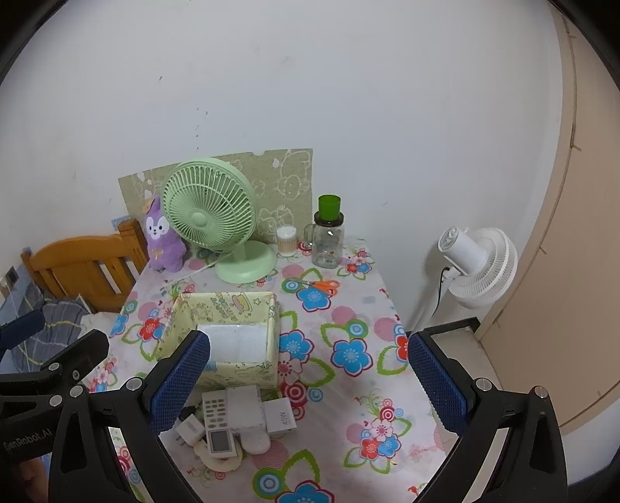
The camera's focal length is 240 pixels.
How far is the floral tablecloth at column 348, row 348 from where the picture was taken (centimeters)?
About 44.1 centimeters.
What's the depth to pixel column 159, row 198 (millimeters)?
About 572 millimeters.
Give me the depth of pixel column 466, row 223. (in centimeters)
About 75.6 centimeters.
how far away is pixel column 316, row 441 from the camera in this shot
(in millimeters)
About 302 millimeters.
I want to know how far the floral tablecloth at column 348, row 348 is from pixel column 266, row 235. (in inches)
About 17.0 inches.
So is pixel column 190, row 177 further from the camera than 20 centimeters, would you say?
Yes.
